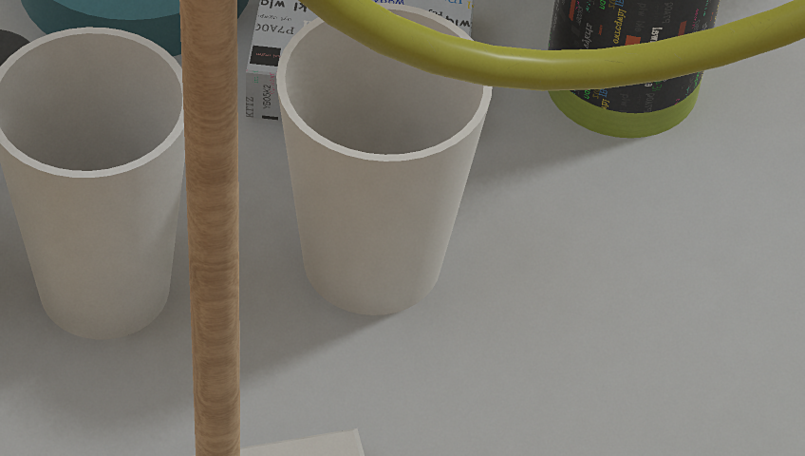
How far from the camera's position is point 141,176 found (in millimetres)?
741

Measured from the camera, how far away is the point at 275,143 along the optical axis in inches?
34.76

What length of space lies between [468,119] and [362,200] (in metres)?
0.05

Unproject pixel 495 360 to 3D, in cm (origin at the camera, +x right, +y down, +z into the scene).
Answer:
(3.4, 4.9, 82.1)

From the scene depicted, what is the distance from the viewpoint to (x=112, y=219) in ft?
2.47

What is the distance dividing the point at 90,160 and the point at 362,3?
27.4 centimetres

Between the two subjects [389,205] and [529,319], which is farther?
[529,319]

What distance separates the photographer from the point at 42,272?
31.22 inches

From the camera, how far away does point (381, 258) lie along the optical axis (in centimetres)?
79.8

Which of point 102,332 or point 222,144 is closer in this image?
point 222,144

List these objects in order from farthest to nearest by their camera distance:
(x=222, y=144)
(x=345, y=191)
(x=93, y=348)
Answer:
1. (x=93, y=348)
2. (x=345, y=191)
3. (x=222, y=144)

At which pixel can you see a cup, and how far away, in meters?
(97, 215), 0.750 meters

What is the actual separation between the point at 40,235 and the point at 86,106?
0.06 m

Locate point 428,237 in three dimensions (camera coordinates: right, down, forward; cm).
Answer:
(0.9, 0.4, 79.8)

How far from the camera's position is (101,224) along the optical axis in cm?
75.5

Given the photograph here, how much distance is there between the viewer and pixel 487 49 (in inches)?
23.24

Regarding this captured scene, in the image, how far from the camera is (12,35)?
86.2 centimetres

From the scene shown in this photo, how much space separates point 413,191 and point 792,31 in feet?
0.63
